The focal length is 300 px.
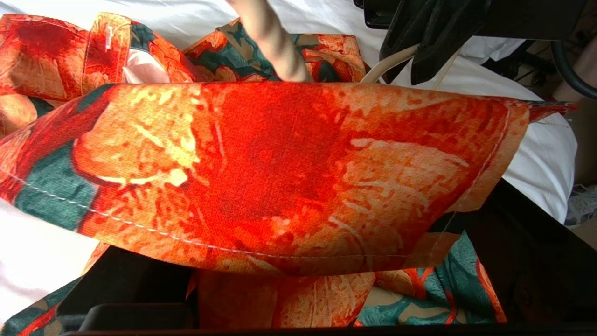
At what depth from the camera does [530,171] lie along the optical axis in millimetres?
326

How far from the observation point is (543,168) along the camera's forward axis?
0.333 m

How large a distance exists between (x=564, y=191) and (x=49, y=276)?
49.5 cm

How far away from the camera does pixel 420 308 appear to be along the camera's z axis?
0.775 feet

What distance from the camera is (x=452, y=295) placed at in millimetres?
243

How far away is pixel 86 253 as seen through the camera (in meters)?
0.223

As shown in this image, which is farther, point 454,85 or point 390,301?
point 454,85

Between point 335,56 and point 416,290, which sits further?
point 335,56

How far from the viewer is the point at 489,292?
245 mm

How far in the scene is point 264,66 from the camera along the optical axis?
12.16 inches

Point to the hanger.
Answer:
(275, 42)

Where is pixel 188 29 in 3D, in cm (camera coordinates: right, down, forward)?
(-13.4, -17.3, 36.8)

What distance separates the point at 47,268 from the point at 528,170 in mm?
454

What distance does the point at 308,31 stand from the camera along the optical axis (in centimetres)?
41.1

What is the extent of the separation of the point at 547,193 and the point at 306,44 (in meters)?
0.309

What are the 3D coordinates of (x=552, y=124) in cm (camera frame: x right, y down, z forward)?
(30.9, -5.6, 36.3)

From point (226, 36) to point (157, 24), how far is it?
12.1 centimetres

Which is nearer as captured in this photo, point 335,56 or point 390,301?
point 390,301
